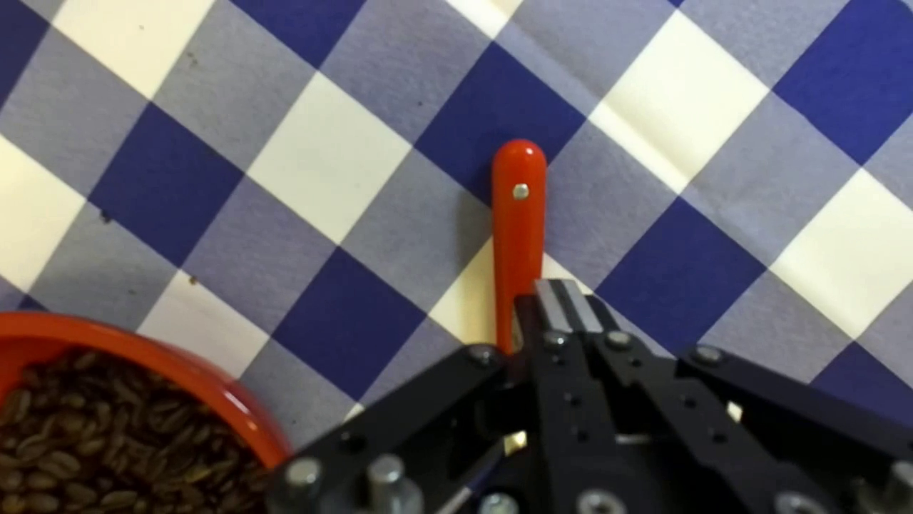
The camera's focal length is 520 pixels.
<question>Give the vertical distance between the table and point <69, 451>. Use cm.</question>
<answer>~1.7 cm</answer>
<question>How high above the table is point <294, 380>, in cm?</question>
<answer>~0.0 cm</answer>
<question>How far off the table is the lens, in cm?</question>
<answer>~17.9 cm</answer>
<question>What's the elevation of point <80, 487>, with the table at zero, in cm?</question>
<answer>~1.8 cm</answer>
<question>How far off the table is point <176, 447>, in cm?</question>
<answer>~1.5 cm</answer>
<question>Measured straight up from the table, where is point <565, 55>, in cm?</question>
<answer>~0.0 cm</answer>
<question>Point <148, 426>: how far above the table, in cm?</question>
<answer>~1.5 cm</answer>
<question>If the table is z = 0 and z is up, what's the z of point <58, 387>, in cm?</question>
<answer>~1.9 cm</answer>
